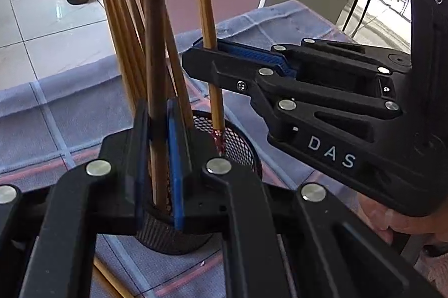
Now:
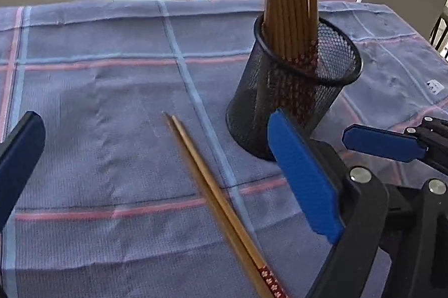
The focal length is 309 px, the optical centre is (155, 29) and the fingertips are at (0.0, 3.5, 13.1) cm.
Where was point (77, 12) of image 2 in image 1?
out of view
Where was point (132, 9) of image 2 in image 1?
[6, 104]
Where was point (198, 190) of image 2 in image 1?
out of view
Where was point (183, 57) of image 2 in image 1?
[70, 153]
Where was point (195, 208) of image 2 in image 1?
out of view
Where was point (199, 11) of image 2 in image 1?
[78, 87]
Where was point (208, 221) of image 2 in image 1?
out of view
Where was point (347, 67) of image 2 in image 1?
[243, 162]
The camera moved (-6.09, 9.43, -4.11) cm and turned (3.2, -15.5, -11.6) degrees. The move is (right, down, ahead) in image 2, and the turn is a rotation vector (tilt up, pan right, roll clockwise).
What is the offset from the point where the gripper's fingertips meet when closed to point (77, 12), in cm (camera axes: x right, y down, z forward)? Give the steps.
Match in image 1: out of view, so can't triangulate
Depth by eye ≈ 35.0 cm
Right of the camera ≈ -9.1 cm
Down from the camera ≈ -2.0 cm
Offset = (right, down, depth) − fingertips = (-9.1, -2.0, 35.0) − (0.0, 3.5, 13.1) = (-9.1, -5.5, 21.9) cm
Between the fingers? no
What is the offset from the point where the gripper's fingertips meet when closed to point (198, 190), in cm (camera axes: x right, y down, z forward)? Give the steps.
Match in image 1: out of view, so can't triangulate
Depth by eye ≈ 20.2 cm
Right of the camera ≈ 3.1 cm
Down from the camera ≈ 11.8 cm
Offset = (right, down, depth) − fingertips = (3.1, 11.8, 20.2) − (0.0, 3.5, 13.1) = (3.1, 8.3, 7.1) cm
Between the fingers? no
